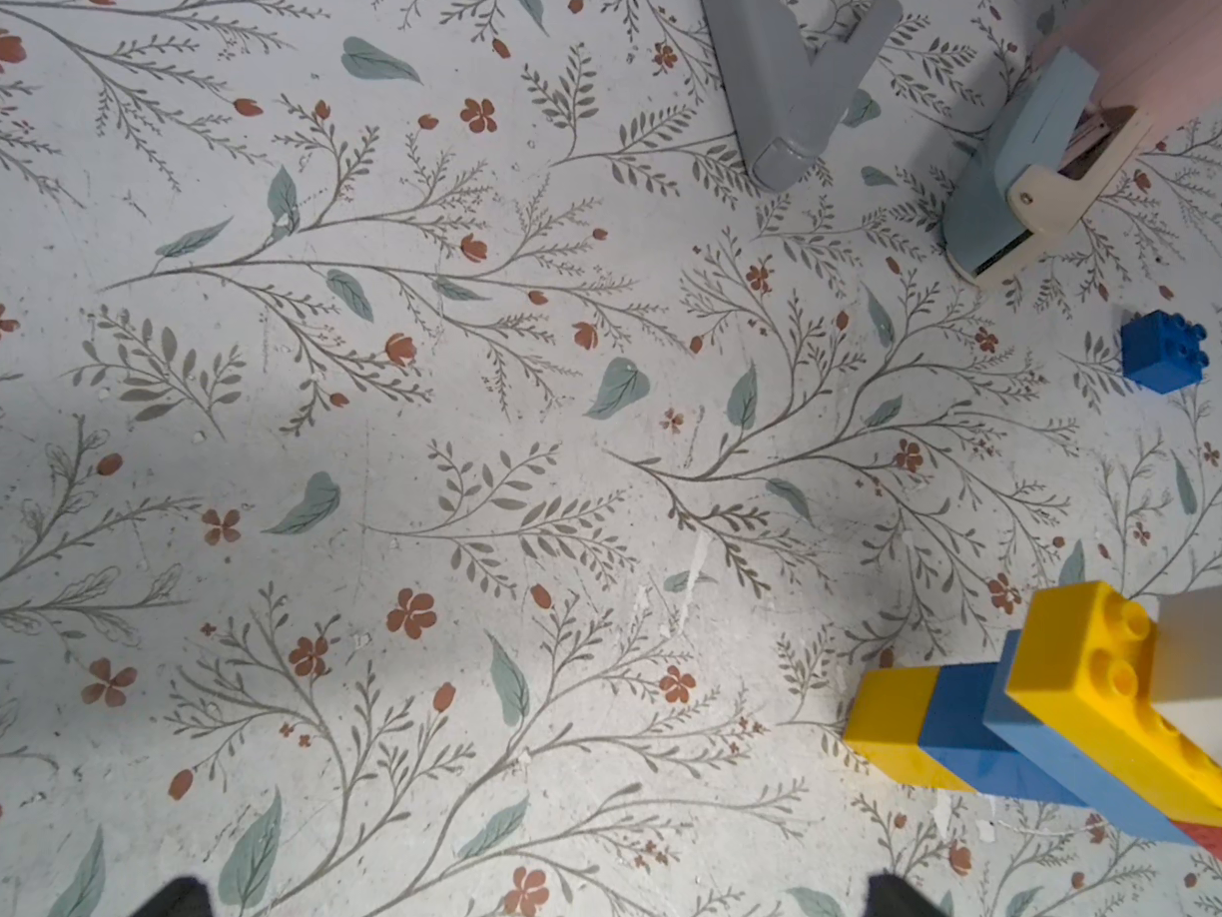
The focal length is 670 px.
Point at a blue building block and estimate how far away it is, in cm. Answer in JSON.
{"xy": [1167, 360], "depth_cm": 36.5}
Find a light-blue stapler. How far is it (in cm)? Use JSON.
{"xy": [1047, 160], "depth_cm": 34.2}
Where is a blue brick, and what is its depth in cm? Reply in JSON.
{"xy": [954, 734], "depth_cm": 23.1}
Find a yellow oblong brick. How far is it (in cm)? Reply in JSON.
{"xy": [895, 692], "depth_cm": 26.2}
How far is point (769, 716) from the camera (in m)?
0.27
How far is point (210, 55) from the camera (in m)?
0.26
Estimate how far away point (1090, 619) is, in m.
0.17
